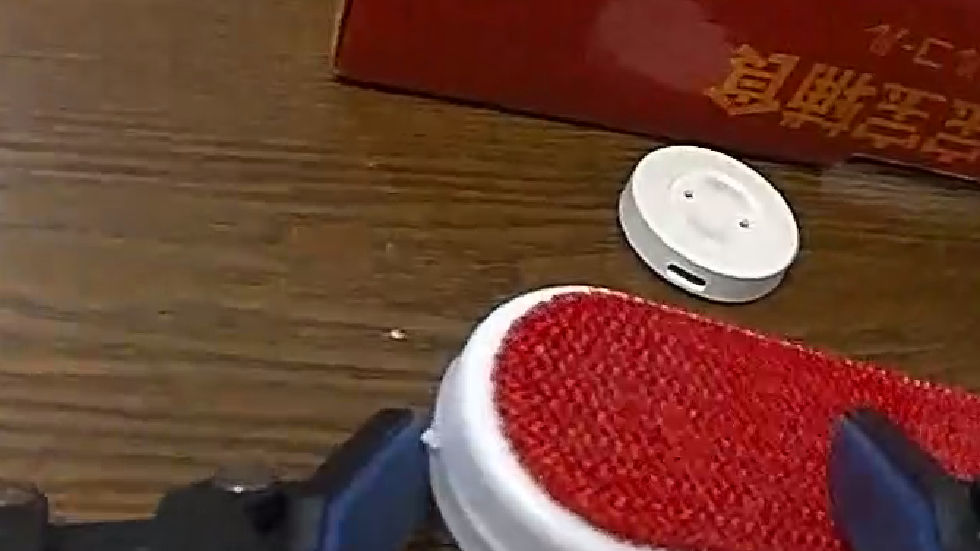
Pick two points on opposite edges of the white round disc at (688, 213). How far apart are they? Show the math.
True span ≈ 4.1 cm
Opposite edges: (629, 179), (788, 271)
Span in the image = √((788 - 629)² + (271 - 179)²) = 184 px
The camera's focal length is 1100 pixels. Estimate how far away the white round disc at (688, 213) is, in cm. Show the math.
Depth = focal length · true span / span in the image = 1100 · 4.1 / 184 = 24.5 cm
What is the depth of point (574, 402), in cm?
14.9
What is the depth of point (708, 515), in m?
0.142
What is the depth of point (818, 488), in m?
0.152
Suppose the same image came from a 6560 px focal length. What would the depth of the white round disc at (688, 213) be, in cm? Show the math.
Depth = focal length · true span / span in the image = 6560 · 4.1 / 184 = 146.2 cm
